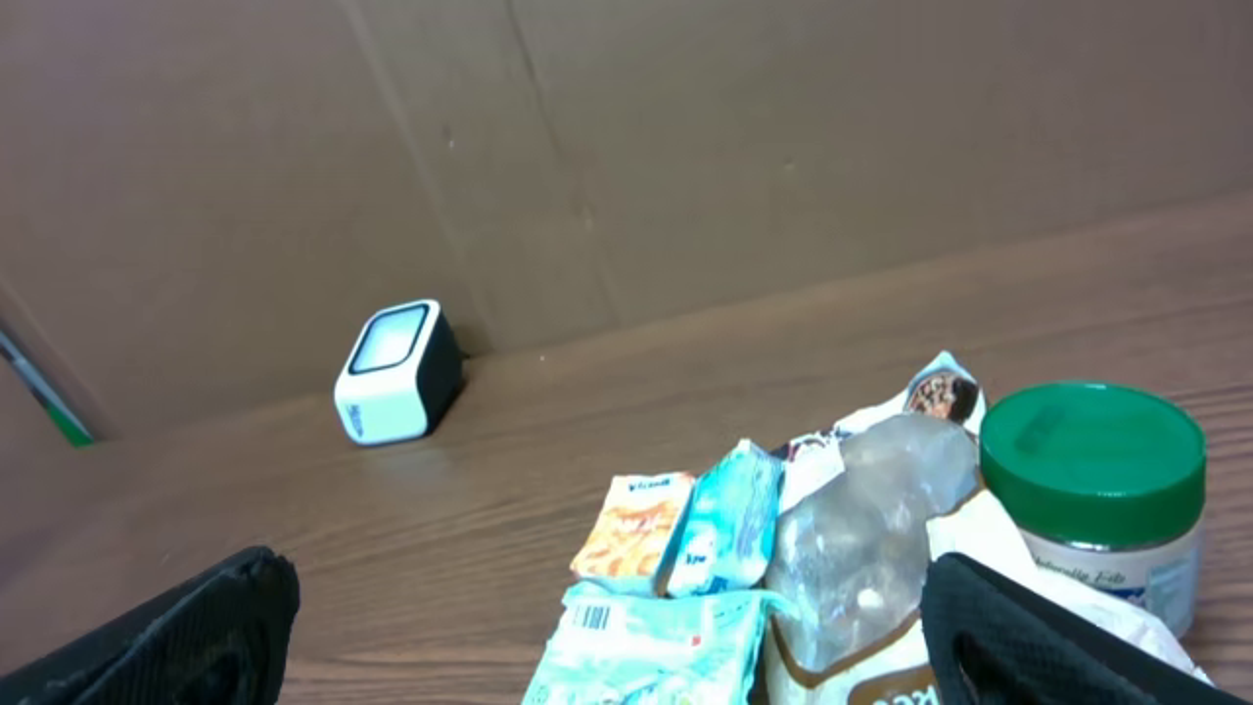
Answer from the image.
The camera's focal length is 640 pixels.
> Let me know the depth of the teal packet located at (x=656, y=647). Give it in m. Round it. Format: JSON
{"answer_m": 0.27}
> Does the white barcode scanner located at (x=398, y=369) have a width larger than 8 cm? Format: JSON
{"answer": true}
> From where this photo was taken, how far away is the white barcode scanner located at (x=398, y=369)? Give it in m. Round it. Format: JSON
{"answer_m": 0.56}
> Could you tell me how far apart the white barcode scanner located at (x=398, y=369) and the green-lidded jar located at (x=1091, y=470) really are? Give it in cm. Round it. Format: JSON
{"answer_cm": 50}
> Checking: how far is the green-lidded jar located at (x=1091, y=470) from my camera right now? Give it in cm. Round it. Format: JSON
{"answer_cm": 21}
